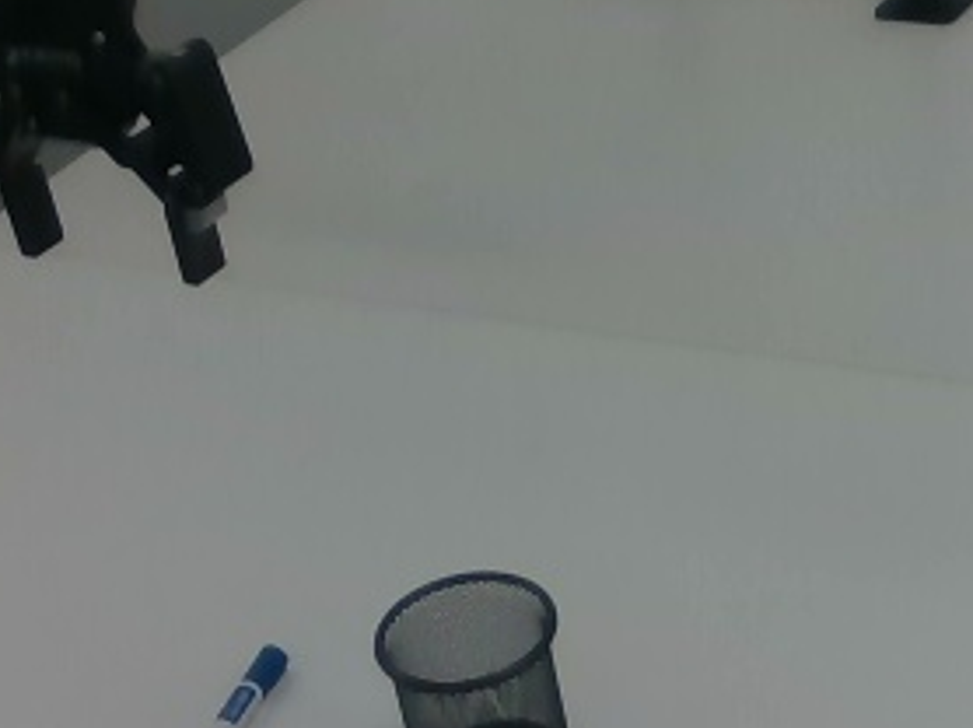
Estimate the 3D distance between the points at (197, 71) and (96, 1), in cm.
4.7
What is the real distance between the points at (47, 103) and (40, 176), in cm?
6.5
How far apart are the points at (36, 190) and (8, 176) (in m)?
0.016
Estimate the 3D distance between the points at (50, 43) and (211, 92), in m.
0.064
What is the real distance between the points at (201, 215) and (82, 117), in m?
0.061
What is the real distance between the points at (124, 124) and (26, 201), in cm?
8.5
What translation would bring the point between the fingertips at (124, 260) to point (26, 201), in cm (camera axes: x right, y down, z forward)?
-4.4, -2.6, 0.4
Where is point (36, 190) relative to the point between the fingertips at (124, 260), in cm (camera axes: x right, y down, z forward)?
-4.0, -3.1, 0.8
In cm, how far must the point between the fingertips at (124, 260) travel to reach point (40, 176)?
5.5
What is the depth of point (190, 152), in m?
0.848
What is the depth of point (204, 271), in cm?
89.1
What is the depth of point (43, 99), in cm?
87.4
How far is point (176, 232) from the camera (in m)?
0.880
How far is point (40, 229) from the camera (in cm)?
93.8
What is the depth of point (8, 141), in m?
0.891
